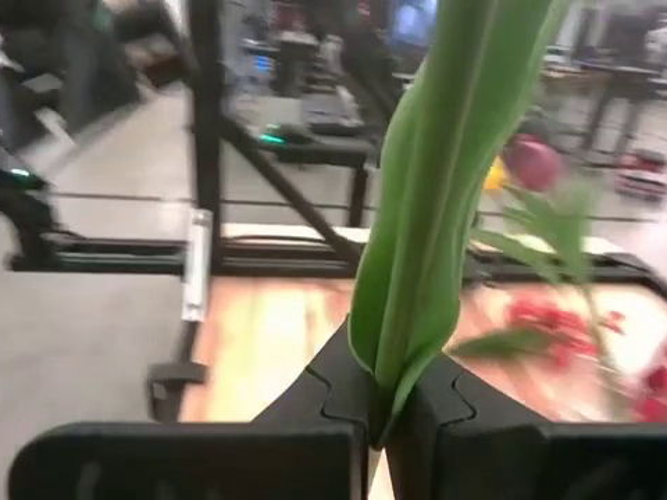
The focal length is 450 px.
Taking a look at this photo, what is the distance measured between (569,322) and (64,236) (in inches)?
28.00

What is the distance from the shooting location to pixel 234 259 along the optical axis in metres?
0.687

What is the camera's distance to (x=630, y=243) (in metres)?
3.075

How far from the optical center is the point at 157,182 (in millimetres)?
3184

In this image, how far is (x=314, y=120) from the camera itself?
1.218m

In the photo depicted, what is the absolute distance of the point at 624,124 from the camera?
430.2cm

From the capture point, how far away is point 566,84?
167.56 inches

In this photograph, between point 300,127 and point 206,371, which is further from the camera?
point 300,127

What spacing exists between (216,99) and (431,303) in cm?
53.6

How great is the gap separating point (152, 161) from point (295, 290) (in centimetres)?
330.4

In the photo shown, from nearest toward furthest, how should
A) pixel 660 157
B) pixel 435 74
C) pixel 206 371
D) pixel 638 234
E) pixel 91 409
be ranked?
1. pixel 435 74
2. pixel 206 371
3. pixel 91 409
4. pixel 638 234
5. pixel 660 157

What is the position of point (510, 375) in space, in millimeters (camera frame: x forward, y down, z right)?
(537, 150, 210)

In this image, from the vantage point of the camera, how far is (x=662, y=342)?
63.1 cm

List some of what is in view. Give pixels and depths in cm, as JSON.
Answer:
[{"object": "green-stemmed flower", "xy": [437, 167], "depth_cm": 6.8}]

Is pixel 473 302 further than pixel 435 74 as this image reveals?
Yes

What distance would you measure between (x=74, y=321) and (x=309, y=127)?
131.1 cm

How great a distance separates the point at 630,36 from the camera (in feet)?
13.178

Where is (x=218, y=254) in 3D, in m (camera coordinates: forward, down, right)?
(0.664, 0.007, -0.169)
